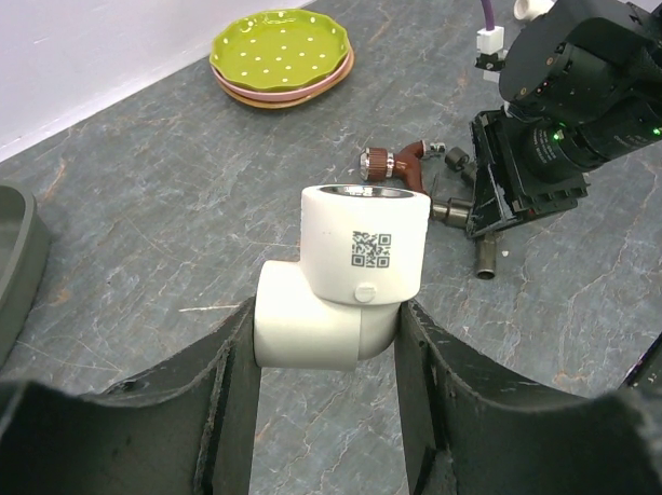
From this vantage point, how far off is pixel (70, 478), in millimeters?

40 millimeters

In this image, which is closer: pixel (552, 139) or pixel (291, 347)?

pixel (291, 347)

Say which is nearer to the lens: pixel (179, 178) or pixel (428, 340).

pixel (428, 340)

